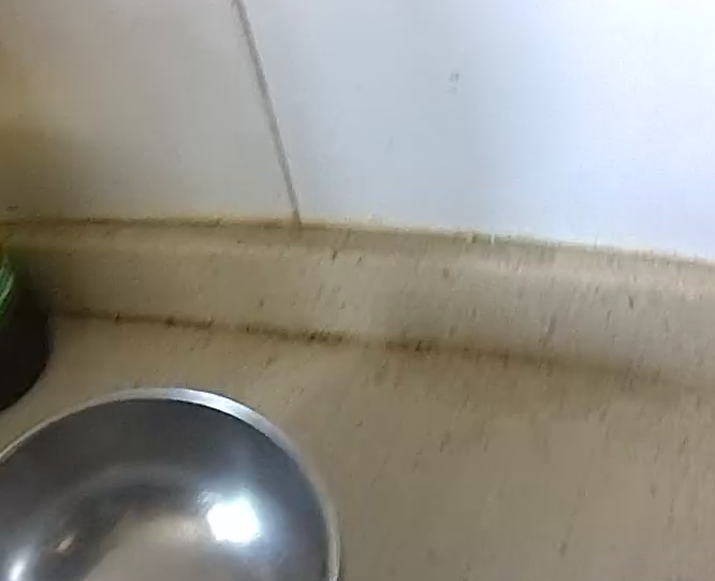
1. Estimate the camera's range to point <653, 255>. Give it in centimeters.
25.8 centimeters
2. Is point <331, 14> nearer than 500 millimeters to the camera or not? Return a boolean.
true
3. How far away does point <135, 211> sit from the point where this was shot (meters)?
0.311 meters
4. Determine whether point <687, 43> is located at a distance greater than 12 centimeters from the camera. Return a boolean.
true
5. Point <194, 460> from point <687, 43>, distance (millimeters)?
179 millimeters
